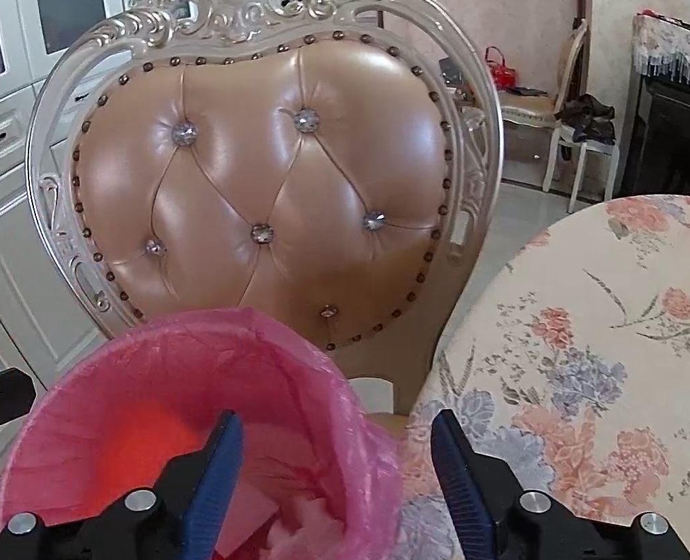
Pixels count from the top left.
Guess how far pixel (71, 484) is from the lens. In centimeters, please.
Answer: Approximately 23.8 centimeters.
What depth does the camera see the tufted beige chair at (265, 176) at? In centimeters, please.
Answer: The depth is 40.8 centimeters.
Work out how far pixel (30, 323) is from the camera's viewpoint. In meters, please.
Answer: About 1.030 meters from the camera.
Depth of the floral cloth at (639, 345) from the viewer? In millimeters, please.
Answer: Roughly 295 millimeters.
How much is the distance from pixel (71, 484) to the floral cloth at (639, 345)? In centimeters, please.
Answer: Just about 47.7 centimeters.
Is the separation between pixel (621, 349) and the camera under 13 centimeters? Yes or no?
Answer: No
